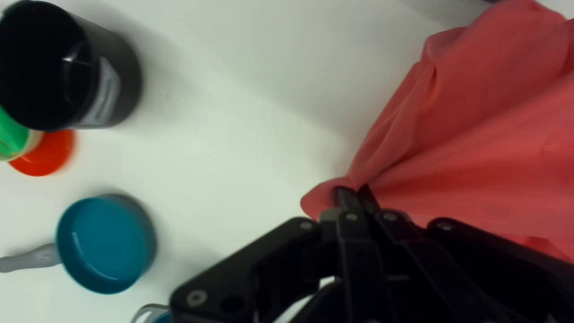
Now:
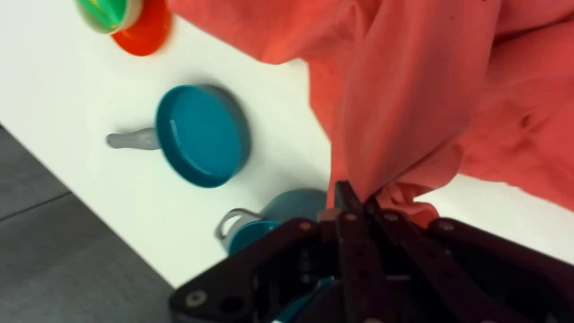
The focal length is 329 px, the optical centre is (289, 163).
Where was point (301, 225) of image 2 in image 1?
on the gripper
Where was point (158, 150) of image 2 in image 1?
[59, 265]
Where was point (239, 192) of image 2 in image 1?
[148, 291]
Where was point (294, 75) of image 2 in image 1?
[190, 179]
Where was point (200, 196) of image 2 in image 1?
[106, 305]
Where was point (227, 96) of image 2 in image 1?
[131, 202]
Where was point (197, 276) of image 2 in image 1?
on the gripper
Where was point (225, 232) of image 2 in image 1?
out of view
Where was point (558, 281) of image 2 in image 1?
on the gripper
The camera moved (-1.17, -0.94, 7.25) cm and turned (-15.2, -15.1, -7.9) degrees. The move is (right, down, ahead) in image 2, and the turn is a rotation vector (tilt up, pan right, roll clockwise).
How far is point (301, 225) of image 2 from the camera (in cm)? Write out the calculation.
In image 1: it moves with the camera, so can't triangulate
Depth by eye ≈ 12.0 cm
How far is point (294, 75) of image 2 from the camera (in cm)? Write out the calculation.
In image 1: (190, 179)
Lens distortion: small
Corrected for the turn = (190, 179) rotated by (15.2, 15.1, 7.9) degrees = (283, 84)
Parallax in x = 283 − 294 = -11 px
Pixels from centre = 283 − 289 = -6 px
Depth = (focal length × move right − pixels from centre × move ahead) / parallax = (329 × (-1.17) − (-6) × 7.25) / (-11) = (-384.93 − (-43.5)) / (-11) = -341.43 / (-11) = 31.0 cm
